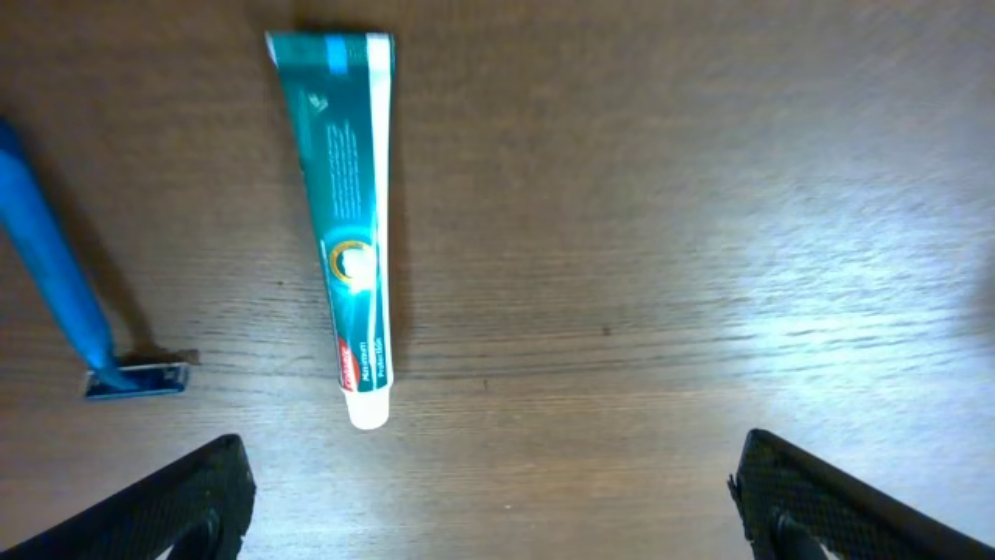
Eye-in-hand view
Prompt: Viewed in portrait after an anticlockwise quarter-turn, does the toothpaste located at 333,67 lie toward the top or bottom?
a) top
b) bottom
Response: b

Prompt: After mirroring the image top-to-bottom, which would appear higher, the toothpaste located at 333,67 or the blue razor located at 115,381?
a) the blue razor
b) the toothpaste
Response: a

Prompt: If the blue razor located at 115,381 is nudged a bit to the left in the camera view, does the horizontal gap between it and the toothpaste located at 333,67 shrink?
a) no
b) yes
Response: a

